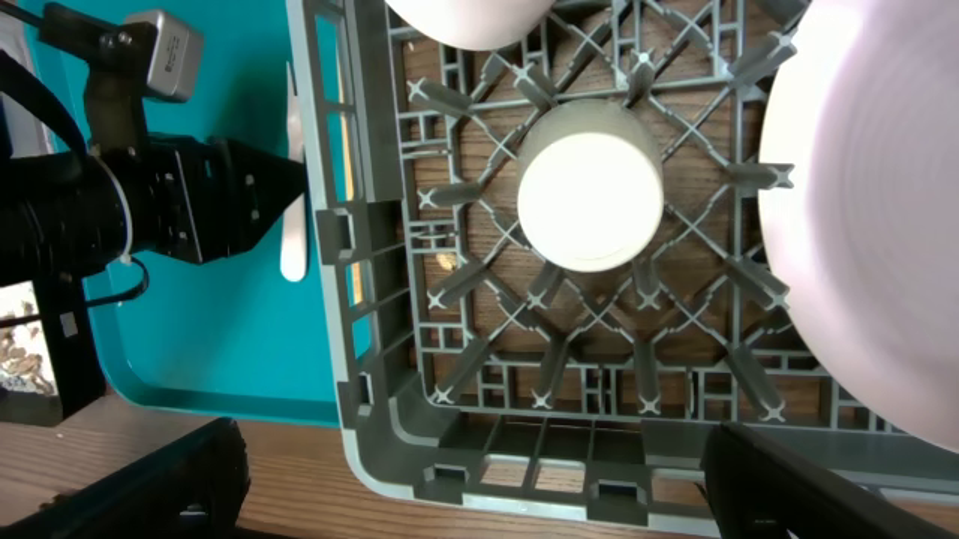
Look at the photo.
Across the image, toward the teal plastic tray @ (215,346), which way does the pink plate @ (860,226) need to go? Left or right?
Left
The pink plate @ (860,226) is where the teal plastic tray @ (215,346) needs to go. Does it have to move closer to the camera or farther from the camera?
Closer
Considering only the vertical axis of the image, is the teal plastic tray @ (215,346) down or up from the pink plate @ (860,226)?
Down
